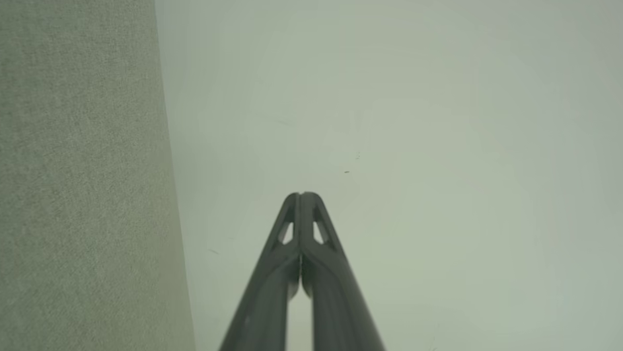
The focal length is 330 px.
the point at x=86, y=246 distance to camera:
19 cm.
the point at x=278, y=82 distance to camera:
49 cm.
the point at x=427, y=301 distance to camera:
67 cm.
the point at x=381, y=196 distance to camera:
58 cm.
the point at x=470, y=119 distance to camera:
52 cm.
